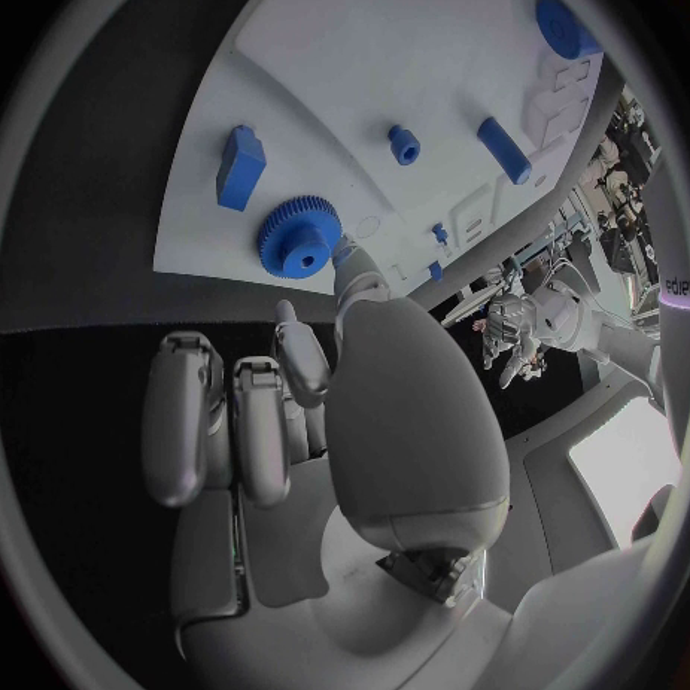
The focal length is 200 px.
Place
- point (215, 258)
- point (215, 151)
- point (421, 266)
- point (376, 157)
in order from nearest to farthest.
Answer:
point (215, 151)
point (376, 157)
point (215, 258)
point (421, 266)

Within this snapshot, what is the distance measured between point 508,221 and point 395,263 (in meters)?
0.267

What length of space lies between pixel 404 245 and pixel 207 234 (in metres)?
0.196

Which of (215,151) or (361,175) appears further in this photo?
(361,175)

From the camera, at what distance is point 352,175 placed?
0.109 m

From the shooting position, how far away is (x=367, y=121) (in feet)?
0.245

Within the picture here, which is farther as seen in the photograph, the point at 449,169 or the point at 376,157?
the point at 449,169

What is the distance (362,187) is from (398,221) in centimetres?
6.4

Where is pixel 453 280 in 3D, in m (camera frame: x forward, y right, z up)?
(0.478, 0.289, 0.135)

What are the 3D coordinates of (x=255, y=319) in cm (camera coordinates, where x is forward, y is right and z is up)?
(21.7, -10.3, 2.3)

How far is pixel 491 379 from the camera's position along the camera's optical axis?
2.445 meters

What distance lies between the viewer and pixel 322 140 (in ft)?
0.271

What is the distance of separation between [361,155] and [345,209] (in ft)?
0.141

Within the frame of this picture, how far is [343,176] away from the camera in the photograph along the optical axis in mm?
108

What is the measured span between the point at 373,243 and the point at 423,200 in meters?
0.059

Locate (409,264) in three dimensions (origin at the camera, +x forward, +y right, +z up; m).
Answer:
(0.267, 0.091, 0.091)

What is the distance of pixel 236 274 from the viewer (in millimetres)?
143

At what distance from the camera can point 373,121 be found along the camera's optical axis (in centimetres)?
7.6

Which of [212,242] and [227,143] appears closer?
[227,143]

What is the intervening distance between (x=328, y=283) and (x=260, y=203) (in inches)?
4.84

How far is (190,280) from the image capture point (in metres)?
0.123

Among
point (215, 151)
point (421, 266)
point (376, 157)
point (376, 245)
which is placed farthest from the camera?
point (421, 266)

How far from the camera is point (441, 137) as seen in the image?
9.8 cm
